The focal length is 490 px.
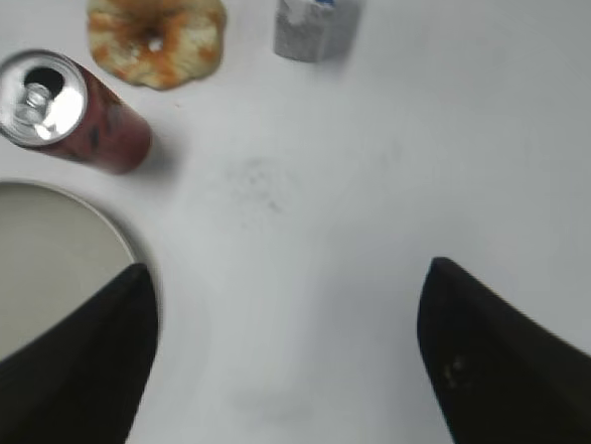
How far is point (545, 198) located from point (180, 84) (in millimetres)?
314

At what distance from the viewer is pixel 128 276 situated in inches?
4.33

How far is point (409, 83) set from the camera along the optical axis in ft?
1.336

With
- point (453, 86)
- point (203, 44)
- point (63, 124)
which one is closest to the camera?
point (63, 124)

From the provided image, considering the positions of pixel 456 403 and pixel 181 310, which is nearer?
pixel 456 403

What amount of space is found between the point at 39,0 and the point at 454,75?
13.63 inches

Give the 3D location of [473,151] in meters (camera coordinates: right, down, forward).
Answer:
(0.147, -0.058, 0.408)

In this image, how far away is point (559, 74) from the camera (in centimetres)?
41.0

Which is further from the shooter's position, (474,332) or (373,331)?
(373,331)

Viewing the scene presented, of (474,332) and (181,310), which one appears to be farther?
(181,310)

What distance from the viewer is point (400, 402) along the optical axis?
403 mm

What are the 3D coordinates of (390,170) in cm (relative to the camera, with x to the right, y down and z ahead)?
(7.8, -4.2, 40.6)

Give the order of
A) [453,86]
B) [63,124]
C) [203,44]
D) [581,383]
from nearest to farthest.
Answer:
[581,383] < [63,124] < [203,44] < [453,86]

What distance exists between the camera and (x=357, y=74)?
1.333 feet

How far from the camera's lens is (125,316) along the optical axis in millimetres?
102

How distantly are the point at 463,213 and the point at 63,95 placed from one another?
306 mm

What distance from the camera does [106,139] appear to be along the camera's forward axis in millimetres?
287

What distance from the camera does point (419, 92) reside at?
40.7 cm

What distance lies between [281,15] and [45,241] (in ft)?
0.825

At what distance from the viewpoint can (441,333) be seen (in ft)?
0.352

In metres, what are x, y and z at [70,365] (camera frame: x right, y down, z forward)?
(-0.036, 0.023, 0.080)

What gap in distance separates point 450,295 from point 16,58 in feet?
0.773

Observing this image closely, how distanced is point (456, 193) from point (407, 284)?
85 mm
